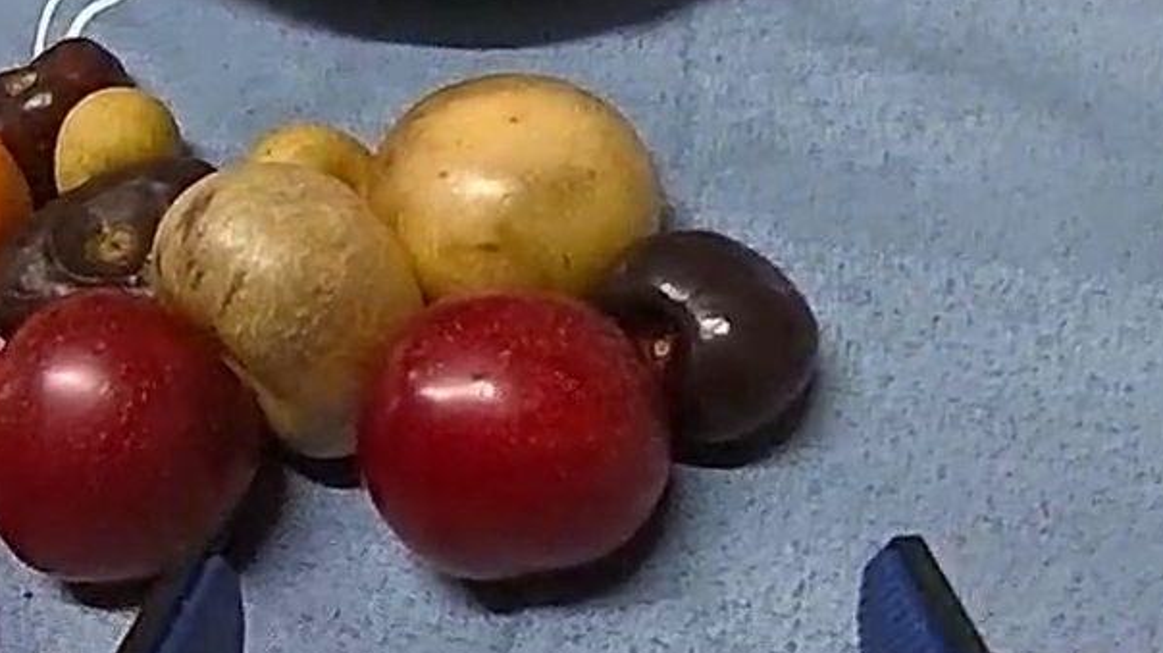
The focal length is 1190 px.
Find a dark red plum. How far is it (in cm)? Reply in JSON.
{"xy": [511, 440], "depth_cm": 13.6}
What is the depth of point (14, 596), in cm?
16.3
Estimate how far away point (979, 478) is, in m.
0.153
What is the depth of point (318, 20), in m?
0.264
